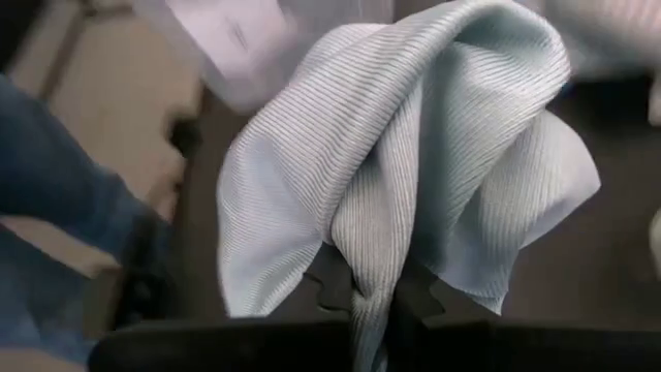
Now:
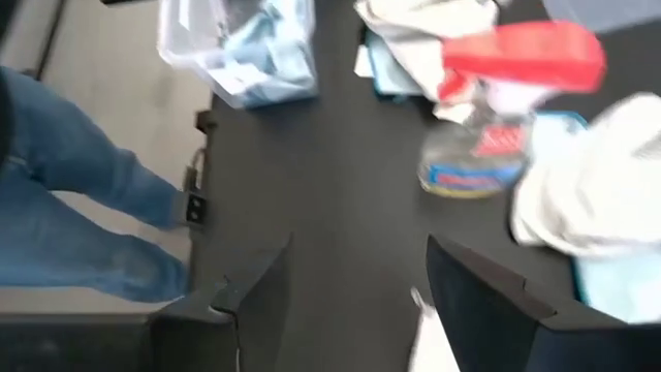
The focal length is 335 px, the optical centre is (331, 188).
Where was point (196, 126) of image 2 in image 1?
[169, 143]
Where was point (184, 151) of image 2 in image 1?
hidden
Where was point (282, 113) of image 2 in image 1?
hidden
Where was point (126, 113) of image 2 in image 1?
[128, 144]
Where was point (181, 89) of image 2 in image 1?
hidden
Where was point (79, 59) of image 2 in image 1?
[86, 87]
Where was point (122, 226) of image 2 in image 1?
hidden
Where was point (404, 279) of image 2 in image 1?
out of view
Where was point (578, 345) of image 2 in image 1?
on the gripper
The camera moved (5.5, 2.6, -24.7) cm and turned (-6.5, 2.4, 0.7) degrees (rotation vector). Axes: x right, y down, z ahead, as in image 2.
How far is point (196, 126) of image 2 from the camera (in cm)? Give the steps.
In image 1: (169, 143)
Lens distortion: small
With the camera's turn undone = (169, 143) rotated by (6.5, -2.4, -0.7) degrees = (147, 104)
Parallax in x = 147 − 196 = -49 px
Pixels from centre = 147 − 331 = -184 px
Depth = (focal length × move right − pixels from centre × move ahead) ÷ parallax = (335 × 5.5 − (-184) × (-24.7)) ÷ (-49) = (1842.5 − 4544.8) ÷ (-49) = -2702.3 ÷ (-49) = 55.1 cm
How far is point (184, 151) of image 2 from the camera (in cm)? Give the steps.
In image 1: hidden, so can't triangulate
Depth ≈ 151.7 cm
